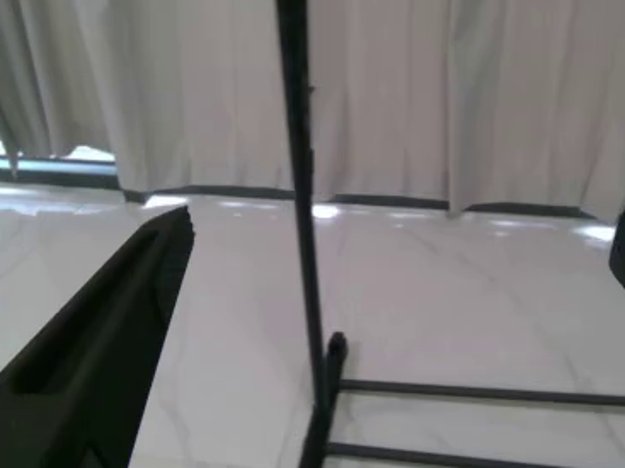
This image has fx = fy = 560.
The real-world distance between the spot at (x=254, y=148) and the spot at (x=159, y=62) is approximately 1.1 feet.
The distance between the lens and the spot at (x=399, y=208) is 5.2 feet.
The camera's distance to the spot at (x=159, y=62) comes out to 5.0 feet.
